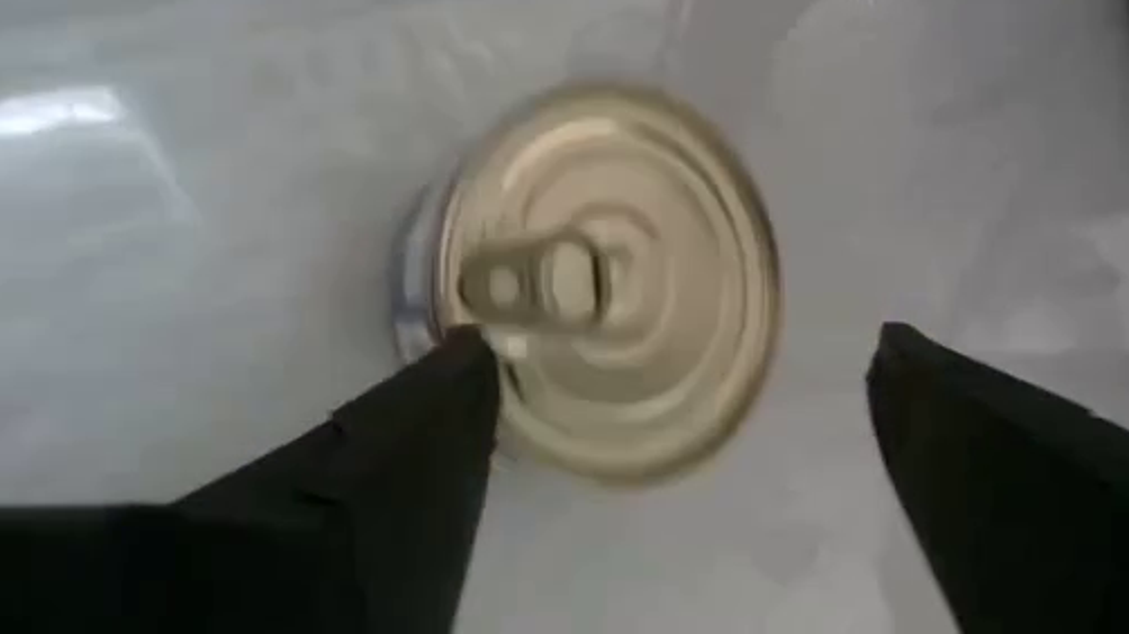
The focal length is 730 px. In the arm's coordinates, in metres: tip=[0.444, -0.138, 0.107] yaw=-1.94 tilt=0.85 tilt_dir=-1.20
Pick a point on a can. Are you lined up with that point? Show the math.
Can: pixel (585, 241)
Going straight down, the gripper lands at: (527, 365)
Gap right in the picture: about 0.012 m
Gap up in the picture: about 0.025 m
Picture right, in the arm's axes = (cos(yaw), sin(yaw)) = (cos(-1.94), sin(-1.94)) = (-0.361, -0.933)
Picture up, in the arm's axes = (-sin(yaw), cos(yaw)) = (0.933, -0.361)
Move = gap right * picture right + gap up * picture up = 0.012 * (-0.361, -0.933) + 0.025 * (0.933, -0.361) = (0.019, -0.020) m
New position = tip + move = (0.444, -0.138) + (0.019, -0.020) = (0.463, -0.158) m
Distance to move = sqrt(0.019^2 + (-0.020)^2) = 0.028 m
Lined up (within 0.02 m)? 0.028 >= 0.02, so no
